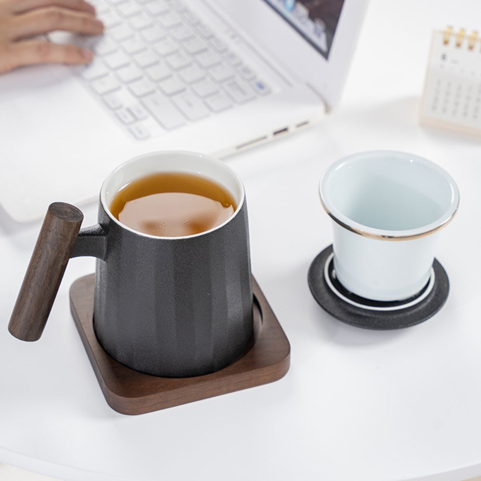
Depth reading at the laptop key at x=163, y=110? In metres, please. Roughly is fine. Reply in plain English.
Close to 0.83 metres.
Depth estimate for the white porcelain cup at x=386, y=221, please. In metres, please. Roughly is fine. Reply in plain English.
0.71 metres, roughly.
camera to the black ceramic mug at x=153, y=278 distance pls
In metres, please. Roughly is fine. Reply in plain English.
0.59 metres.
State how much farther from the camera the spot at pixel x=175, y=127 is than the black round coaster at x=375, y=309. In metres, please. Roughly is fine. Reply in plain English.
Looks like 0.14 metres.
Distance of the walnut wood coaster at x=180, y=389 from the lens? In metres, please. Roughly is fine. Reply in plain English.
That's 0.63 metres.
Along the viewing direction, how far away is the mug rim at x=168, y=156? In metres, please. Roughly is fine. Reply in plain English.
Maybe 0.63 metres.
